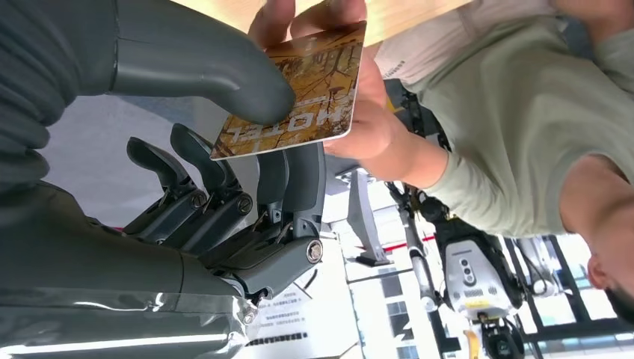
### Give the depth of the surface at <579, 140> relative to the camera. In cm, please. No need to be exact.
Somewhere near 49 centimetres.

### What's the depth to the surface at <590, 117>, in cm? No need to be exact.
Somewhere near 49 centimetres.

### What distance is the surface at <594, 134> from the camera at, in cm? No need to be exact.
48 centimetres, roughly.

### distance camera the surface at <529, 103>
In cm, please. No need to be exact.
Somewhere near 53 centimetres.

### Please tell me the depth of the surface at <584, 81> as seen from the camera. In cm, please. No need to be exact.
It's roughly 50 centimetres from the lens.

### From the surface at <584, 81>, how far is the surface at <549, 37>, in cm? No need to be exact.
Around 12 centimetres.

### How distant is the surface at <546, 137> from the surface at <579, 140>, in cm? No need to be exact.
~4 centimetres

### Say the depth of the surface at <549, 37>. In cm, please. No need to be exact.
Roughly 57 centimetres from the viewpoint.

